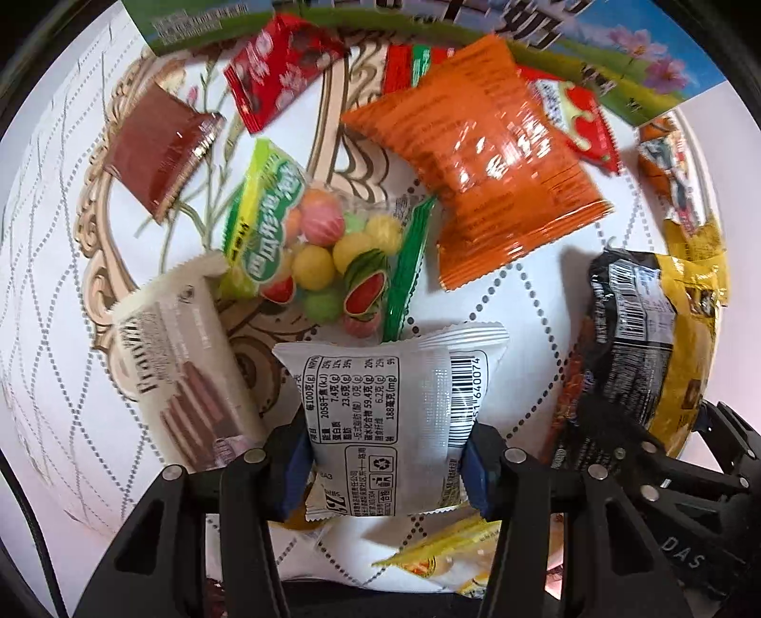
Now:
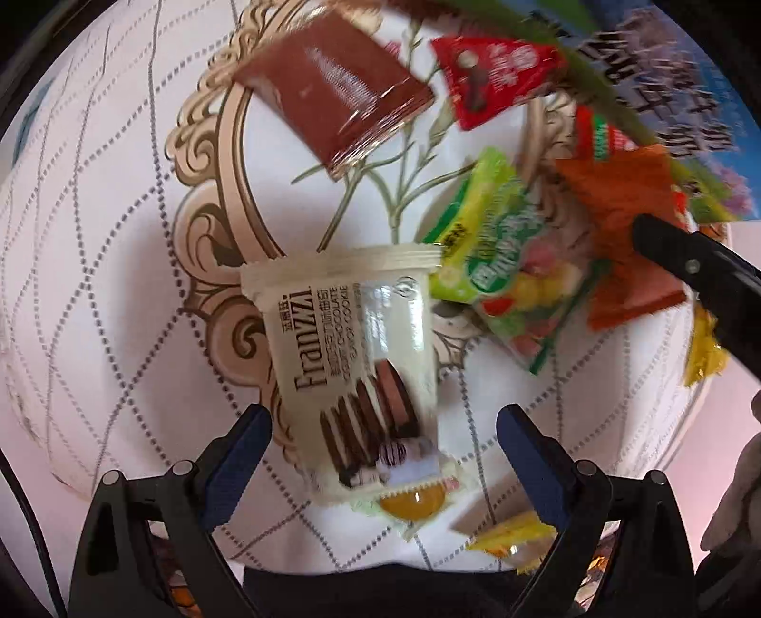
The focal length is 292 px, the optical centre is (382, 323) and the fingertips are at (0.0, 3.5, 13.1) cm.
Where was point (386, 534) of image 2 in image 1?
[293, 545]
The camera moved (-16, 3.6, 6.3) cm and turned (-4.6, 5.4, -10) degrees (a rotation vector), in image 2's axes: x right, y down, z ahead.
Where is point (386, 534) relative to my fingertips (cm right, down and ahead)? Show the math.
Same point in image 1: (293, 545)
Lens distortion: too large to triangulate
Depth by eye ≈ 13.6 cm
Right of the camera ≈ 0.2 cm
Down from the camera ≈ 12.1 cm
Offset = (right, down, depth) - fingertips = (0.2, 12.1, 13.6) - (0.0, 3.5, 13.1) = (0.2, 8.6, 0.5) cm
Would closing now pinch that exact spot? no
